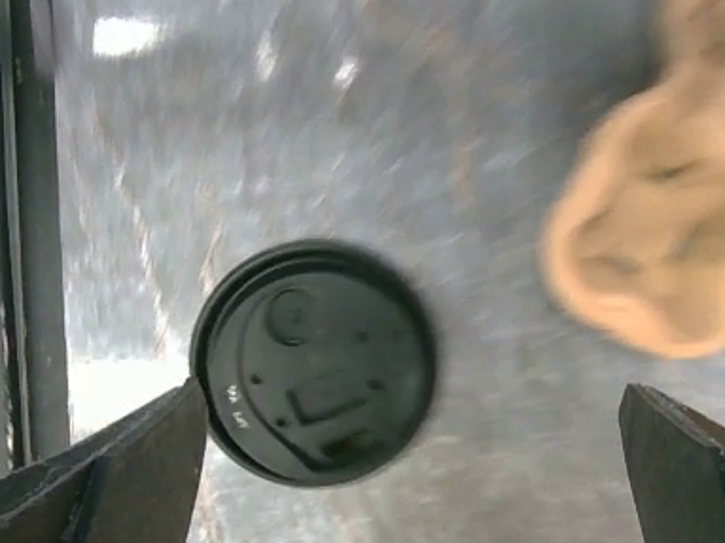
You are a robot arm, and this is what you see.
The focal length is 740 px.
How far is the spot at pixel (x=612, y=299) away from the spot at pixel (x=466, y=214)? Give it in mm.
around 80 millimeters
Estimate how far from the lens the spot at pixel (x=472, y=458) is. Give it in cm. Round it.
around 36 centimeters
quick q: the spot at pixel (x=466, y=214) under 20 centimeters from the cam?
no
